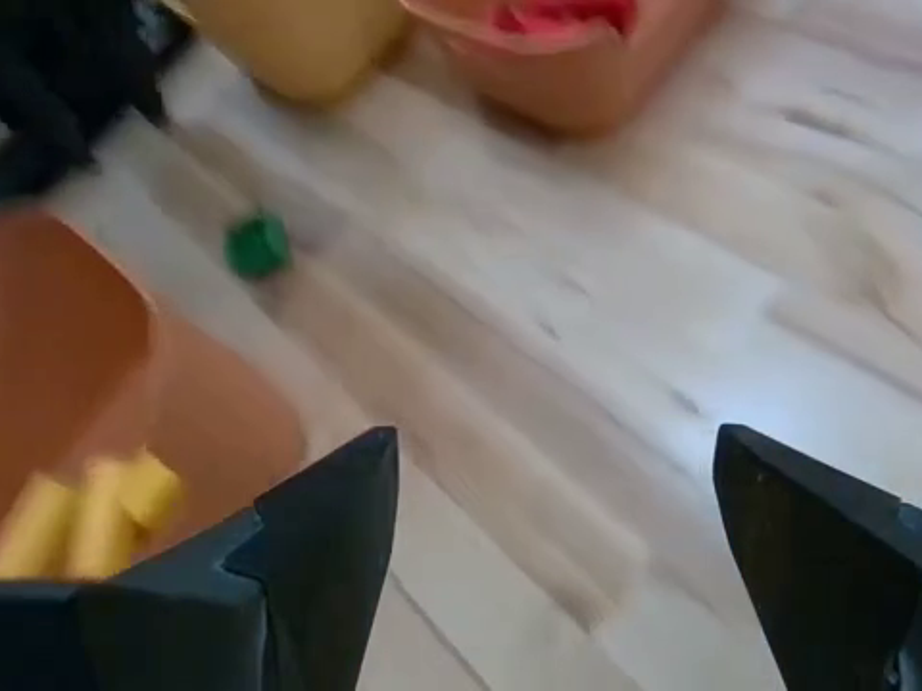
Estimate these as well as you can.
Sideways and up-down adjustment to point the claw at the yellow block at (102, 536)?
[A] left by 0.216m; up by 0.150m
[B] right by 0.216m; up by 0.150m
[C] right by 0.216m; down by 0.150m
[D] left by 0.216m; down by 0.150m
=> [D] left by 0.216m; down by 0.150m
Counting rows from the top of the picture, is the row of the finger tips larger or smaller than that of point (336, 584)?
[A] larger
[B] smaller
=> [B] smaller
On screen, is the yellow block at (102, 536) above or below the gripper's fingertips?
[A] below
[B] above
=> [A] below
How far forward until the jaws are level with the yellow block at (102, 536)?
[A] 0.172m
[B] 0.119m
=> [A] 0.172m
